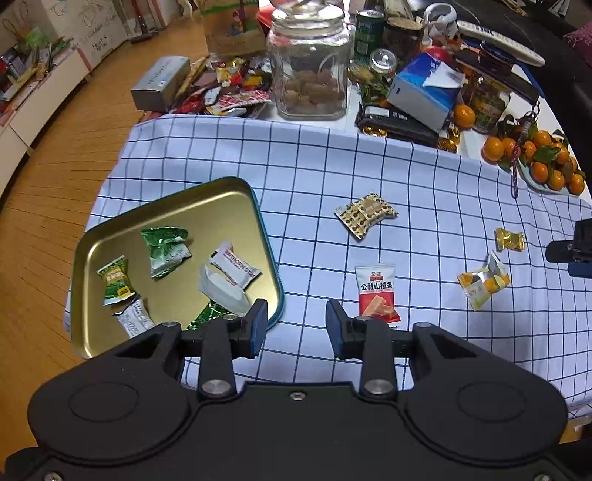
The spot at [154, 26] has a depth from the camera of 148.9 cm.
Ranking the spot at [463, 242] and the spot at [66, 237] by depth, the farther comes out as the spot at [66, 237].
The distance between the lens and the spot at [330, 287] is 32.3 cm.
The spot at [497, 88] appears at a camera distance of 32.2 cm.
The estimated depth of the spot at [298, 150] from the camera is 37.8 cm.
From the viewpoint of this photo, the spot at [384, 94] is 40.0 cm away.
